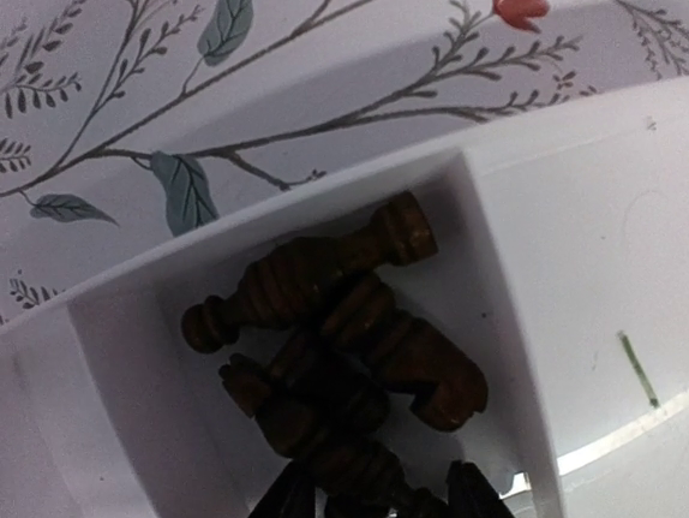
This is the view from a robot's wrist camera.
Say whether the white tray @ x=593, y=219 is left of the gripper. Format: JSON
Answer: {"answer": false}
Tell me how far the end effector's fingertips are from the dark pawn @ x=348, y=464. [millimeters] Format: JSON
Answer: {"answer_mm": 19}
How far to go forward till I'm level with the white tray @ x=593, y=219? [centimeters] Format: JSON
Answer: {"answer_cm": 2.0}
